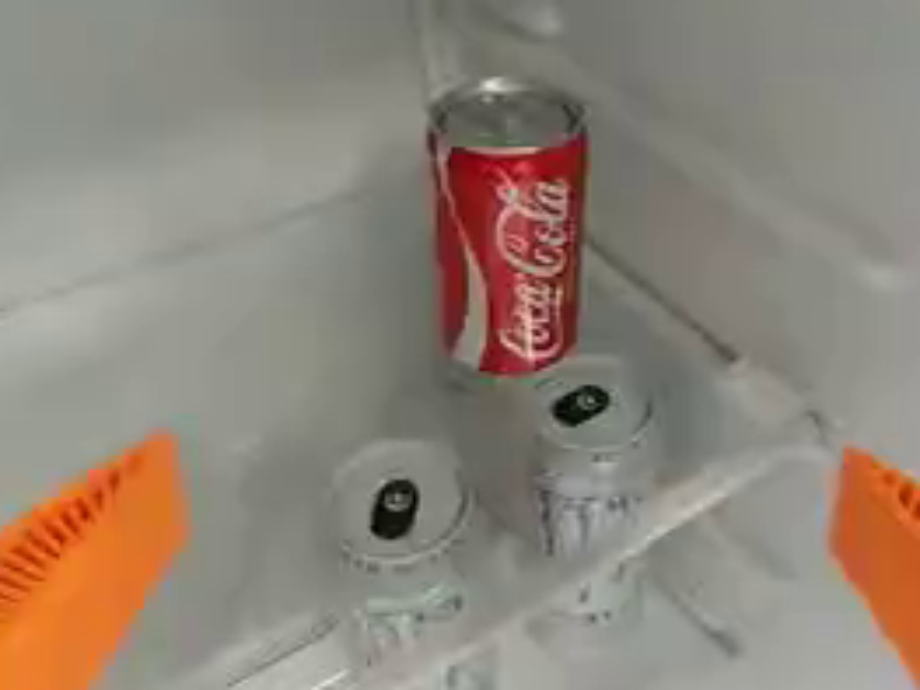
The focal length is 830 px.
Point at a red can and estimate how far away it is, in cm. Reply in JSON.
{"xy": [505, 138], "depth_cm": 27.7}
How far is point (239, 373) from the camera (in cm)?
45.3
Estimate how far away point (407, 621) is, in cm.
29.8
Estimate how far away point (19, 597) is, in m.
0.127
